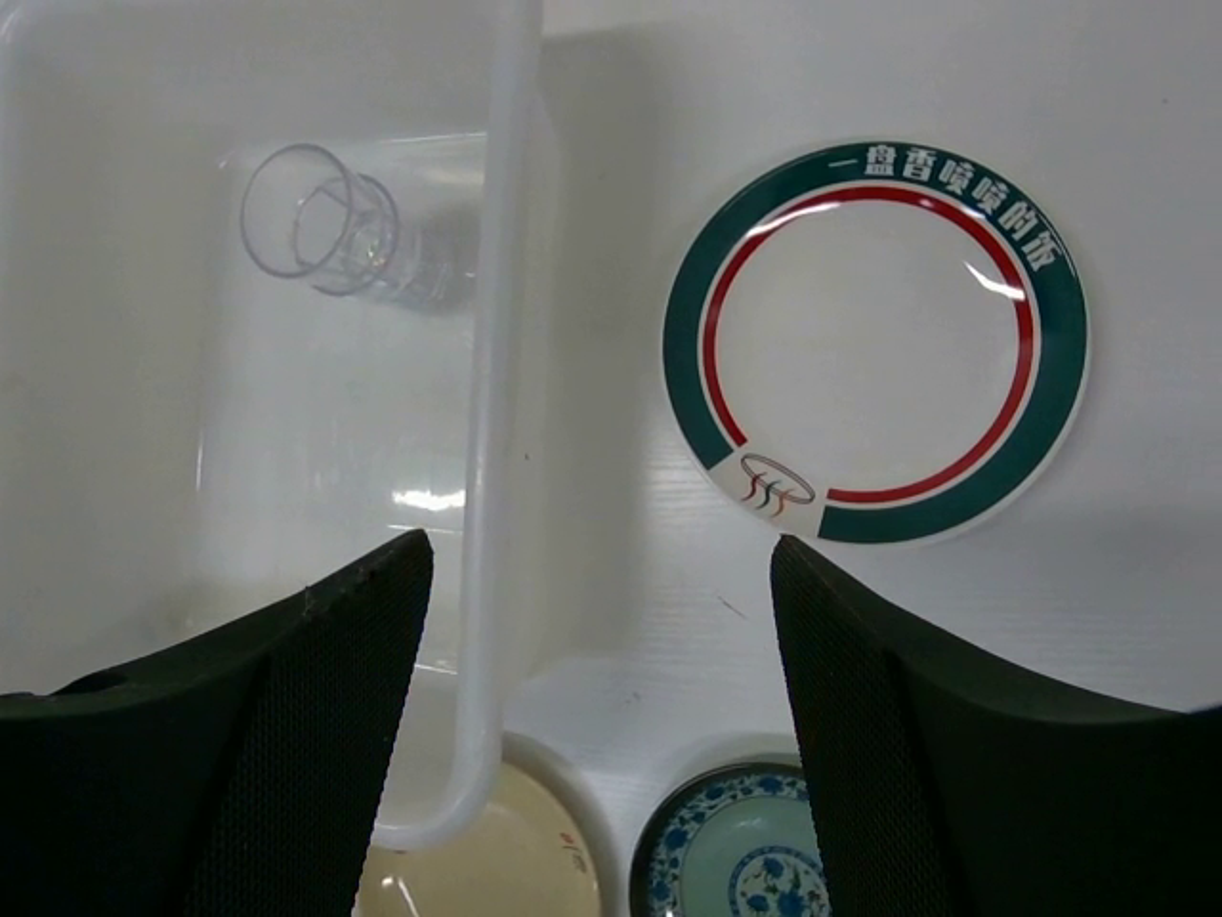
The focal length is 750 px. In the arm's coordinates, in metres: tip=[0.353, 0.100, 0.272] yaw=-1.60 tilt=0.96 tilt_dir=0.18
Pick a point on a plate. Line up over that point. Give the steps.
Plate: pixel (875, 339)
Going straight down, the gripper lands at: (757, 519)
Offset right in the image ≈ 0.060 m
Offset up in the image ≈ 0.091 m
Image right, in the arm's axes = (cos(yaw), sin(yaw)) = (cos(-1.60), sin(-1.60)) = (-0.029, -1.000)
Image up, in the arm's axes = (-sin(yaw), cos(yaw)) = (1.000, -0.029)
Move = offset right × image right + offset up × image up = 0.060 × (-0.029, -1.000) + 0.091 × (1.000, -0.029) = (0.089, -0.063) m
Target = tip + move = (0.353, 0.100) + (0.089, -0.063) = (0.442, 0.037) m
Length of the move = √(0.089² + (-0.063)²) = 0.109 m
Lined up already (within 0.02 m)? 0.109 ≥ 0.02, so no
